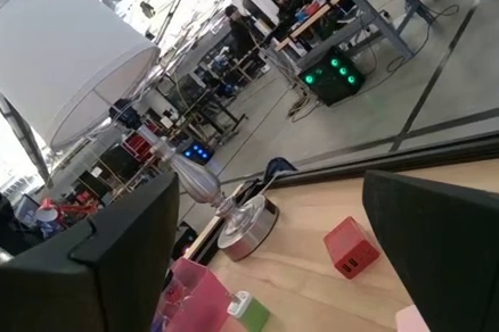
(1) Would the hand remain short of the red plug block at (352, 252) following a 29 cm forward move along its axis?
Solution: No
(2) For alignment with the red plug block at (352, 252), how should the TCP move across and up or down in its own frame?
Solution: Shift 10.6 cm right and 20.9 cm down.
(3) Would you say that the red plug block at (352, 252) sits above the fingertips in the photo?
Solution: No.
